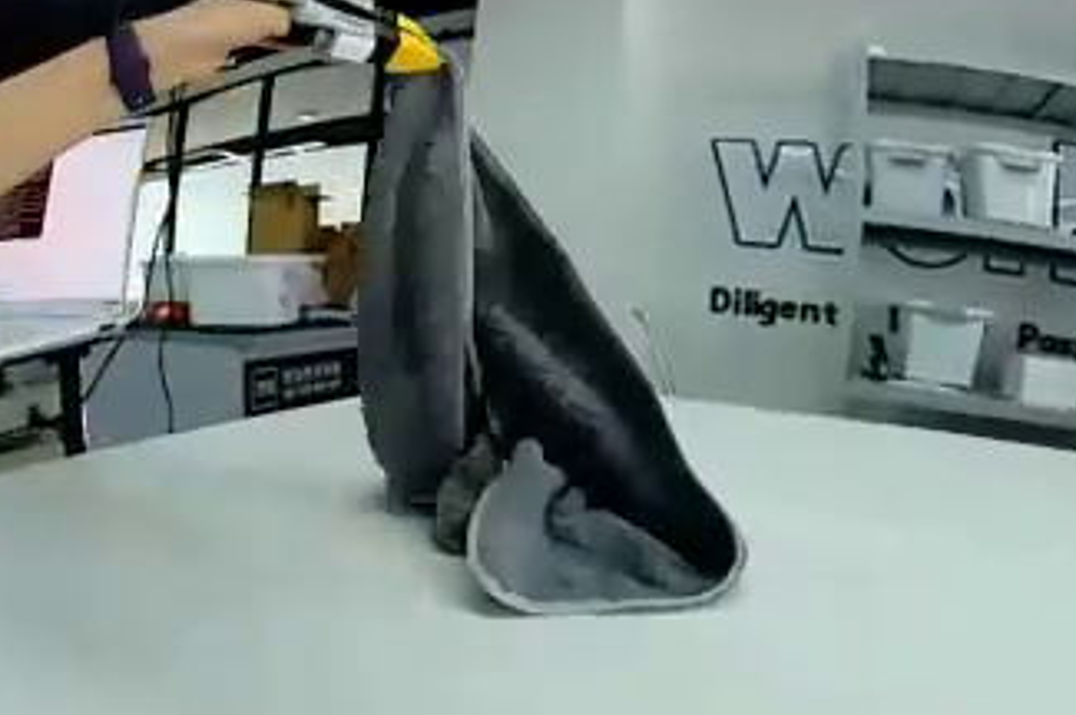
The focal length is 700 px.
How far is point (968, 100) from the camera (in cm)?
218.2
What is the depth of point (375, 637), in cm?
33.9
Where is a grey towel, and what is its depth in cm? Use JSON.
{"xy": [518, 422], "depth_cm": 48.0}
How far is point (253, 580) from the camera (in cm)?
38.3
